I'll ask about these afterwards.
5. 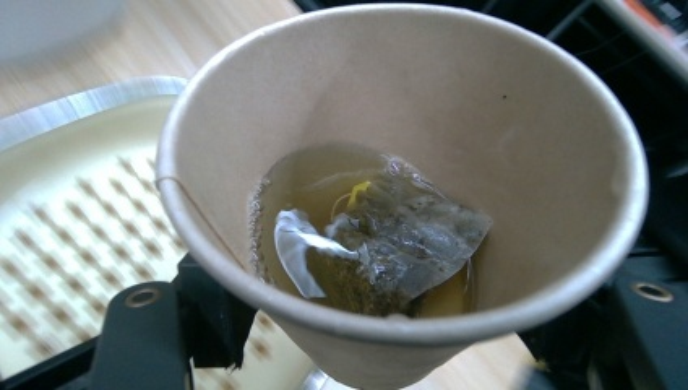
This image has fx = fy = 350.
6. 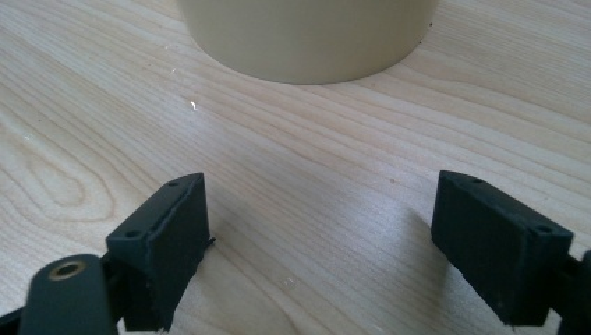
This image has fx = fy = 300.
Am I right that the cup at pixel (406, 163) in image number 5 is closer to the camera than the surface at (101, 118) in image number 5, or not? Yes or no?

Yes

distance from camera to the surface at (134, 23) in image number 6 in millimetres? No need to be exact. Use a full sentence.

Looking through the camera, the surface at (134, 23) in image number 6 is about 158 millimeters away.

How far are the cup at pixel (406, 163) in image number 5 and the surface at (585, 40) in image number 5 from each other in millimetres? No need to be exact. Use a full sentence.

The segment joining the cup at pixel (406, 163) in image number 5 and the surface at (585, 40) in image number 5 has a length of 1933 millimeters.

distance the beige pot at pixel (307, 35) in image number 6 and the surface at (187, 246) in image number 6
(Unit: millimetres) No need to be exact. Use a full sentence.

The direct distance between the beige pot at pixel (307, 35) in image number 6 and the surface at (187, 246) in image number 6 works out to 87 millimeters.

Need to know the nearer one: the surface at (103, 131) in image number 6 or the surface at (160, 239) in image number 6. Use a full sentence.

From the camera's viewpoint, the closer of the surface at (103, 131) in image number 6 and the surface at (160, 239) in image number 6 is the surface at (160, 239) in image number 6.

